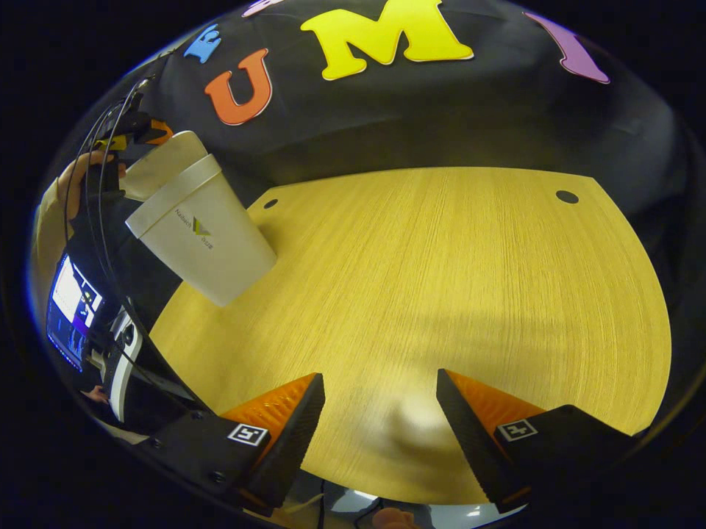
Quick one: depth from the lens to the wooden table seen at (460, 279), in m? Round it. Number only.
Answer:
0.30
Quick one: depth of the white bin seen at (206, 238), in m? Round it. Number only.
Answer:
0.35
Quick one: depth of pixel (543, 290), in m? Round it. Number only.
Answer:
0.24
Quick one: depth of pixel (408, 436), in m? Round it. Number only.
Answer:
0.18
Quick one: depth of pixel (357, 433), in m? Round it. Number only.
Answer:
0.20
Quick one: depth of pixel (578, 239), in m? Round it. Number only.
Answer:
0.26
